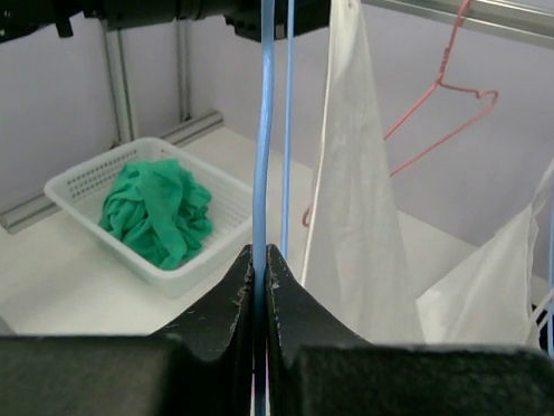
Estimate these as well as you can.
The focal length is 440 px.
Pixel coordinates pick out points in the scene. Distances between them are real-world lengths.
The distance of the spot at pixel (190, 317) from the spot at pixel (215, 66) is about 111.4cm.
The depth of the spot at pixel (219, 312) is 8.9cm.
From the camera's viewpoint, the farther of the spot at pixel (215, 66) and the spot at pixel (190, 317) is the spot at pixel (215, 66).
